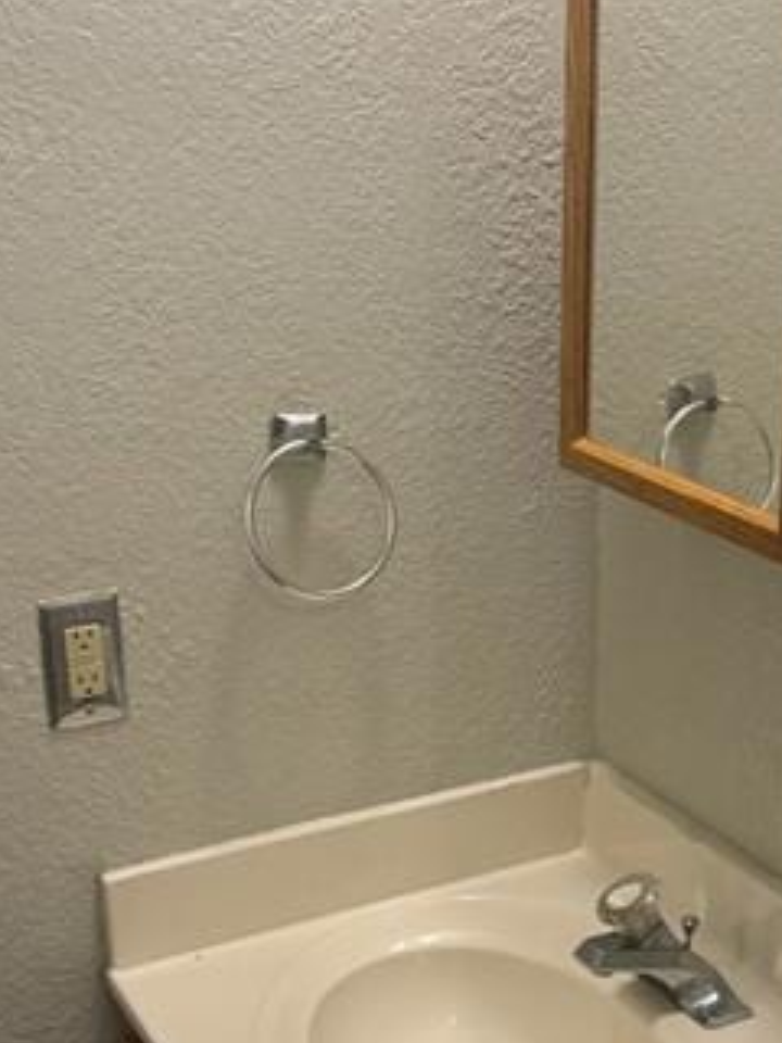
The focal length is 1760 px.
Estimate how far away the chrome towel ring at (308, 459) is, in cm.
159.8
